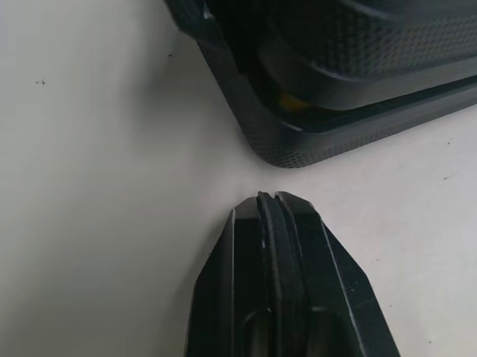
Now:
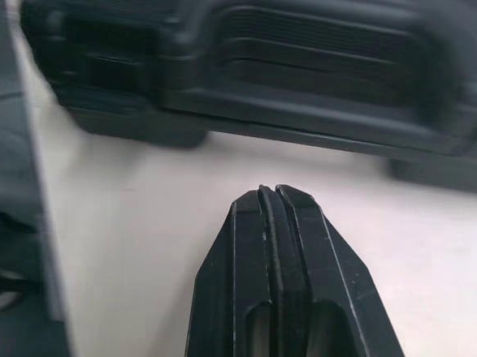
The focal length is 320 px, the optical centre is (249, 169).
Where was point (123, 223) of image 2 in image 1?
[18, 123]
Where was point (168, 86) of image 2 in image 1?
moved
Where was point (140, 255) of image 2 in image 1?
[40, 165]
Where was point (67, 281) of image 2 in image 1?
out of view
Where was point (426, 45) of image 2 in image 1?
out of view
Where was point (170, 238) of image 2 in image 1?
[84, 145]
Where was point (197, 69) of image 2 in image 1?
moved
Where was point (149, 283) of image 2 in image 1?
[51, 199]
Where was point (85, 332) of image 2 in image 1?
out of view
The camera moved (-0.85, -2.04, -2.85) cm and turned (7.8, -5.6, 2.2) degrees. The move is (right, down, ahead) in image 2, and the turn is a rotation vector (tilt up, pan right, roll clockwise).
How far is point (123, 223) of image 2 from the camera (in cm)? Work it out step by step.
Match in image 1: (18, 123)
Lens distortion: small
With the camera's turn undone = (18, 123) rotated by (-7.8, 5.6, -2.2) degrees = (64, 176)
Shift in x = 64 - 123 = -59 px
Pixels from centre = 64 - 249 = -185 px
Depth = (focal length * move right - pixels from centre * move ahead) / shift = (320 * (-0.85) - (-185) * (-2.85)) / (-59) = (-272 - 527.25) / (-59) = -799.25 / (-59) = 13.5 cm
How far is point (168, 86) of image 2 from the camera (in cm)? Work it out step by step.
Match in image 1: it moved, so can't triangulate
Depth by eye ~ 12.2 cm
